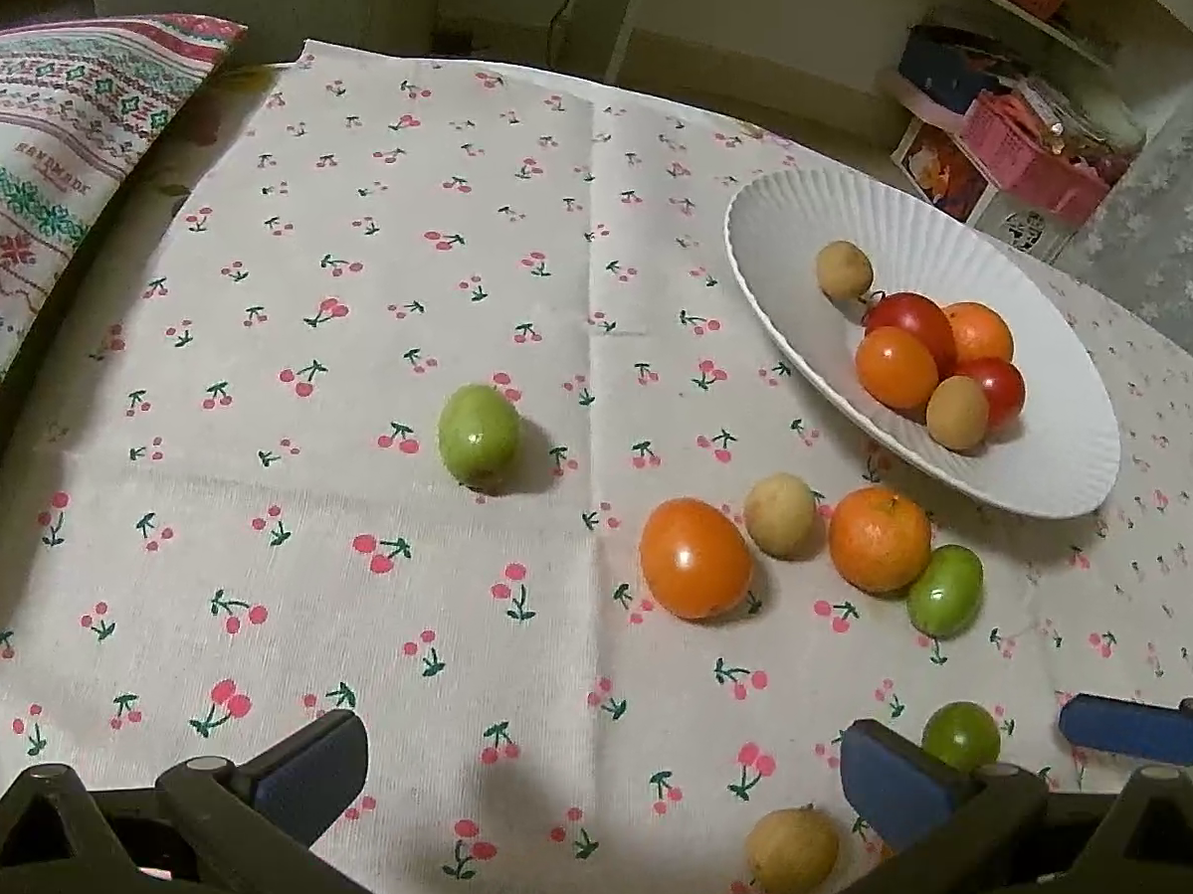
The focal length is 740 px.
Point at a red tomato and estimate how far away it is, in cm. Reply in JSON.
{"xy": [1000, 380], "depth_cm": 26.9}
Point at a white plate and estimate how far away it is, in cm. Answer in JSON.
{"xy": [1055, 465], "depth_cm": 27.8}
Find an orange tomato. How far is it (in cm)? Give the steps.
Position in the image: (695, 559)
Endpoints: (670, 500), (717, 615)
Span in the image = √((717 - 670)² + (615 - 500)²) = 124 px
Real span ≈ 3.7 cm
Depth = focal length × real span / span in the image = 740 × 3.7 / 124 = 22.1 cm
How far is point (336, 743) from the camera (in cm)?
12.5
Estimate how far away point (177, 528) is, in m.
0.198
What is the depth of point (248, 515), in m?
0.207
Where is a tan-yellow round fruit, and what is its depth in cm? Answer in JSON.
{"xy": [789, 846], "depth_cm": 18.1}
